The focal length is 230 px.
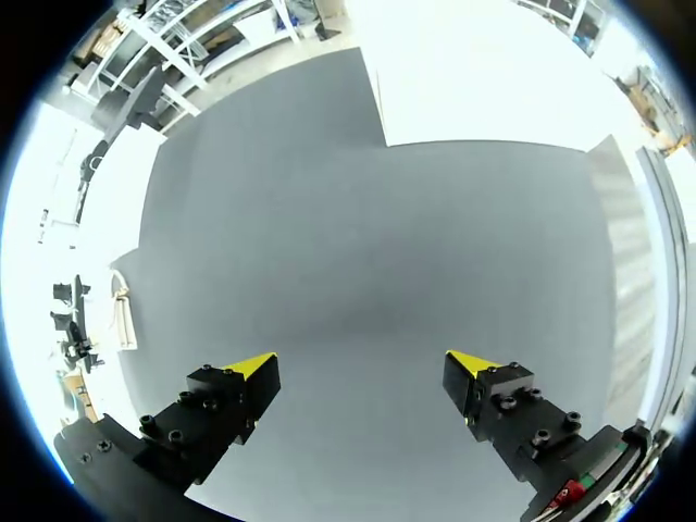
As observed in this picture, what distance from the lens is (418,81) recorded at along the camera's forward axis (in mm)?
163

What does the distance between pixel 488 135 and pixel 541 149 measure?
0.095 m

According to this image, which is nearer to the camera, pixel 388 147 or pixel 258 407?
pixel 258 407

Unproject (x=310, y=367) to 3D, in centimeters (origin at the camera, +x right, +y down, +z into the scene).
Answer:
(-6.0, 11.8, 25.8)

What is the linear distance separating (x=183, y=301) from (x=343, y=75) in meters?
0.482

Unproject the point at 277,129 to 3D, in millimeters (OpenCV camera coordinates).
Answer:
(-132, -225, 304)

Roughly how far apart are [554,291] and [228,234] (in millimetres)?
454

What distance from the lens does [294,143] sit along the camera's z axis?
0.295 meters

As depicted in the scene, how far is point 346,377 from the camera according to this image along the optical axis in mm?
250

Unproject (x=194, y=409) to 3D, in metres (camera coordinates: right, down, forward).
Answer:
(-0.056, 0.048, 0.052)

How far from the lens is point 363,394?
0.244 metres

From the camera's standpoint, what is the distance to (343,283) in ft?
0.858

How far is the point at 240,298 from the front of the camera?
0.284 metres

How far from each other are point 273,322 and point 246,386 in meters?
0.206

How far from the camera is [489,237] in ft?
0.776

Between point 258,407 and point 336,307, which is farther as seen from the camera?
point 336,307

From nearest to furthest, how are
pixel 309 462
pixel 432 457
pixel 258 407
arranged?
pixel 258 407, pixel 432 457, pixel 309 462

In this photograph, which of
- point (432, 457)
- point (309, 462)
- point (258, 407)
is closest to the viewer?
point (258, 407)

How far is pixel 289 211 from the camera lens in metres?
0.283

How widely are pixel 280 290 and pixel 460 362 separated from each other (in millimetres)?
234

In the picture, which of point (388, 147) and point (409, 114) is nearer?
point (409, 114)

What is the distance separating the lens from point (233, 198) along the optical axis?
0.304 m

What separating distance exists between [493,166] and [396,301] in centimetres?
21.6
